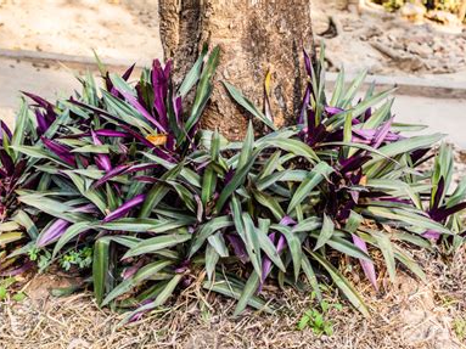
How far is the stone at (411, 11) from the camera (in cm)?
797.3
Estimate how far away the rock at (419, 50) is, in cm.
702.5
